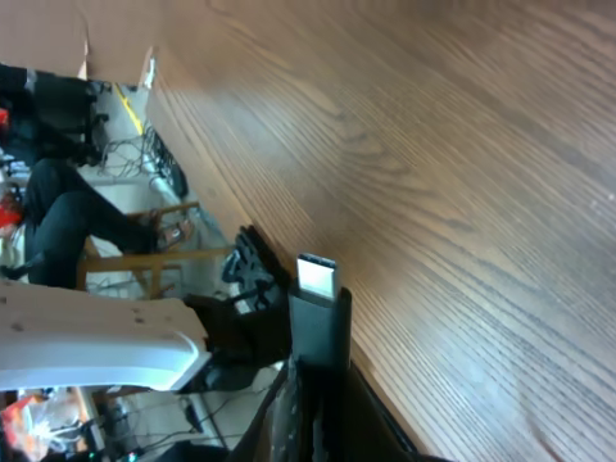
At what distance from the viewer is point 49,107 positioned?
129.63 inches

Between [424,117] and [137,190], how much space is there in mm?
2914

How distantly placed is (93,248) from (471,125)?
172.8cm

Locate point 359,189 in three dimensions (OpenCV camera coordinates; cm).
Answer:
(5.4, -4.3, 42.3)

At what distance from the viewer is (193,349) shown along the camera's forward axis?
344mm

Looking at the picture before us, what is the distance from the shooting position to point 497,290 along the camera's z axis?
324mm

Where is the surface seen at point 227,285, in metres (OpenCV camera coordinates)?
(-0.108, 0.074, 0.575)

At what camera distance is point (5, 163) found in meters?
2.51

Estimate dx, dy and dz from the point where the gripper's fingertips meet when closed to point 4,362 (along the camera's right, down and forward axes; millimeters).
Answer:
(-176, 40, 149)

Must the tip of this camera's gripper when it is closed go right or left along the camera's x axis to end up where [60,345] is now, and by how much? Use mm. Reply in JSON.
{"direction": "left", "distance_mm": 158}

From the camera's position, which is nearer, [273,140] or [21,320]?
[21,320]

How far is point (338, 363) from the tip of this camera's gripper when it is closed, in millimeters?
13

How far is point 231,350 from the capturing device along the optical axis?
1.227ft

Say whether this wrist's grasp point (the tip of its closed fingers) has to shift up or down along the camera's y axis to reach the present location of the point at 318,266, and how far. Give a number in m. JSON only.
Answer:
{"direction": "up", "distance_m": 0.028}

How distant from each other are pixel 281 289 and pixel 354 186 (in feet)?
0.51

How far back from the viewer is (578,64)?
0.886 feet

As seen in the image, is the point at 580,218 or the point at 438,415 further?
the point at 438,415

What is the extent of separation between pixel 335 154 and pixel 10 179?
8.014 ft

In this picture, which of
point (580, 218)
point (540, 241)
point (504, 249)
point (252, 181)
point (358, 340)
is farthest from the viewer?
point (252, 181)

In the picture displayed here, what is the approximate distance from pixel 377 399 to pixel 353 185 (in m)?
0.22

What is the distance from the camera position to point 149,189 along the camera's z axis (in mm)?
2821

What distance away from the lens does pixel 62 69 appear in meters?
0.70

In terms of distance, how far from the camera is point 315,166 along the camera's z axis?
0.47 m

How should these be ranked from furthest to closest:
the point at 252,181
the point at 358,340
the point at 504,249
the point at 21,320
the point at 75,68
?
1. the point at 75,68
2. the point at 252,181
3. the point at 358,340
4. the point at 504,249
5. the point at 21,320

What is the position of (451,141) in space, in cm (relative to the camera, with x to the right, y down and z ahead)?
(12.1, -7.5, 34.4)

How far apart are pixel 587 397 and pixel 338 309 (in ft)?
0.96
